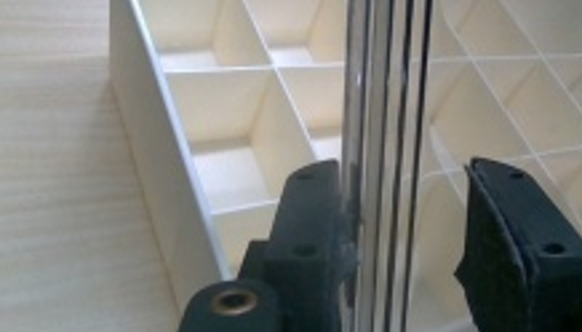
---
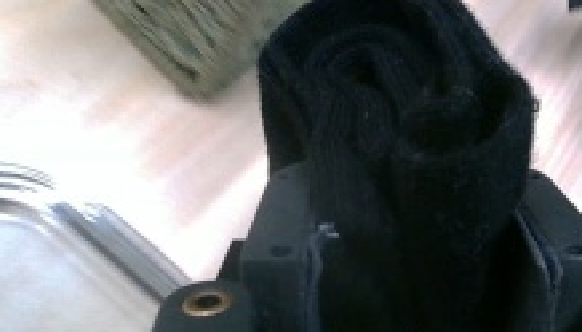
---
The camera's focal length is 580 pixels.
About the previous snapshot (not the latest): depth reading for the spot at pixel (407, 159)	78 mm
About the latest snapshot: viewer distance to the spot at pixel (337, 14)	94 mm
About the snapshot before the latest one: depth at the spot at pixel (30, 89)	263 mm
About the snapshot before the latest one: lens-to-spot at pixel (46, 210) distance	233 mm
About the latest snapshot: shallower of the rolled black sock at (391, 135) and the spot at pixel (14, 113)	the rolled black sock at (391, 135)
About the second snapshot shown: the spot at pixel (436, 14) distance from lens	86 mm
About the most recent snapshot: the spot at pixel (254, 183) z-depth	215 mm
